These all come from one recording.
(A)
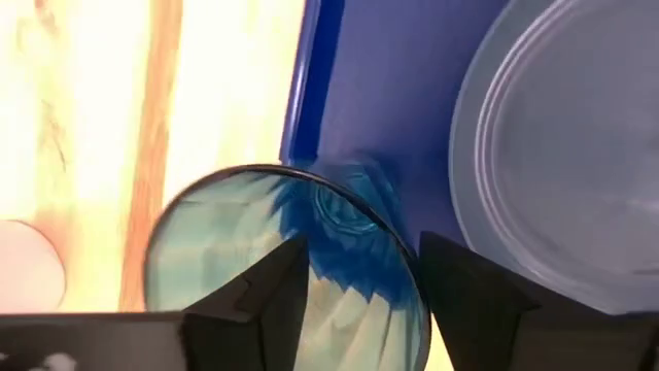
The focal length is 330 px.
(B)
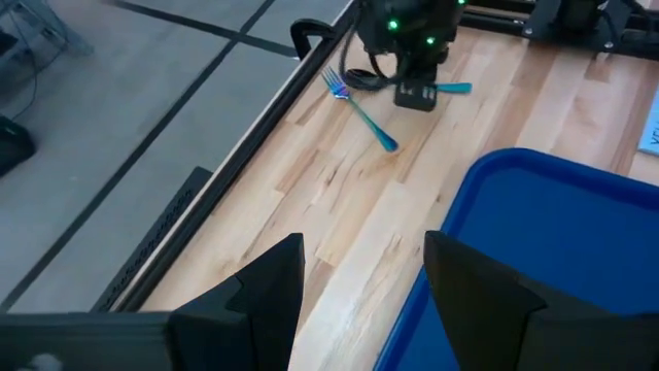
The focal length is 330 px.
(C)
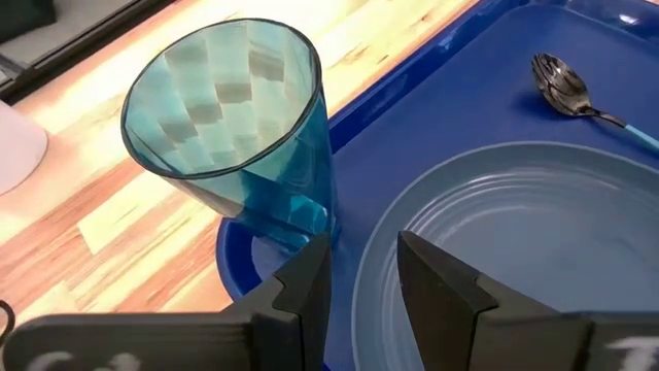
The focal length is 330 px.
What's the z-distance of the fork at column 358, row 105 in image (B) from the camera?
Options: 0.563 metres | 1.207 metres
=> 0.563 metres
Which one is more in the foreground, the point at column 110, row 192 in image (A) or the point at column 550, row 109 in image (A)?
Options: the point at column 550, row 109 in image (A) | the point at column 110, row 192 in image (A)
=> the point at column 550, row 109 in image (A)
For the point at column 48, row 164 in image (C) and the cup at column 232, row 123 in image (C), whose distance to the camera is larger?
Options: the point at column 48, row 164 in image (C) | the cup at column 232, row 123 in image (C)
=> the point at column 48, row 164 in image (C)
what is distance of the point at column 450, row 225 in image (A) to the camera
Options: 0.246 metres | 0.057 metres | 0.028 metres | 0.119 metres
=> 0.246 metres
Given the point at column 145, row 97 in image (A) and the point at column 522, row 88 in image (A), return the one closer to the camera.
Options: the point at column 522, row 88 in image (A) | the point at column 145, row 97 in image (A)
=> the point at column 522, row 88 in image (A)
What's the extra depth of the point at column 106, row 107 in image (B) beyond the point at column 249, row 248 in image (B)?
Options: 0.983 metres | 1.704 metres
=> 1.704 metres
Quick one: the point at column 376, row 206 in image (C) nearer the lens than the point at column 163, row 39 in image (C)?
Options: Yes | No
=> Yes
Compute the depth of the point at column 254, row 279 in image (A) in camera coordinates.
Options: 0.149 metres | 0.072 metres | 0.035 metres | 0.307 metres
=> 0.072 metres
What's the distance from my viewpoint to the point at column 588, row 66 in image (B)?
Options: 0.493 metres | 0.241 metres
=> 0.493 metres
